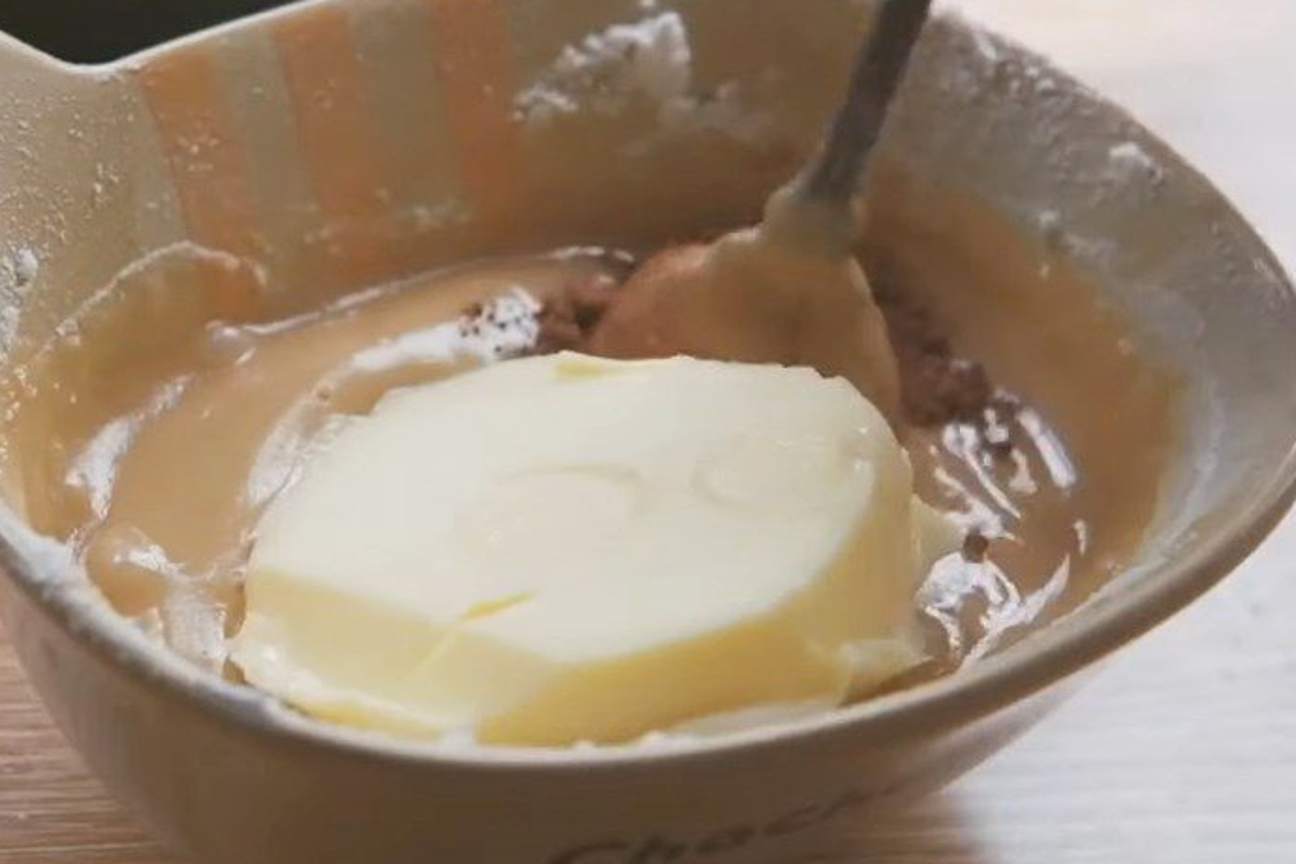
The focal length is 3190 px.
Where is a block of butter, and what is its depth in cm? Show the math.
Location: (588, 551)
Opposite edges: (250, 590), (938, 517)
Size in the image = √((938 − 250)² + (590 − 517)²) = 692 px
Physical size ≈ 5.8 cm
Distance = focal length × physical size ÷ size in the image = 3190 × 5.8 ÷ 692 = 26.7 cm
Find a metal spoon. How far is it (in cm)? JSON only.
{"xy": [819, 205], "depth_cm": 30.1}
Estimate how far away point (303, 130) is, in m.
0.308
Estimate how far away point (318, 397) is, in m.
0.304
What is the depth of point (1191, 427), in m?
0.281
